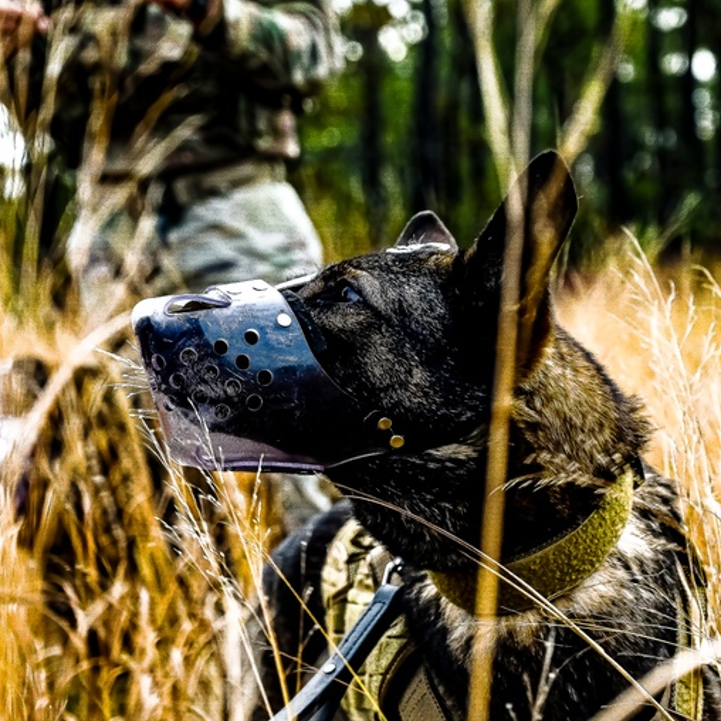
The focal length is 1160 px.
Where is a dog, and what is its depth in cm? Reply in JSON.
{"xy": [437, 534], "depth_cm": 70.2}
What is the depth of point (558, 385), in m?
0.727
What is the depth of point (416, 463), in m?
0.717
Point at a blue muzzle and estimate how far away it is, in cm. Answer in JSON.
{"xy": [250, 383], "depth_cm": 64.9}
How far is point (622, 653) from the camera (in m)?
0.692
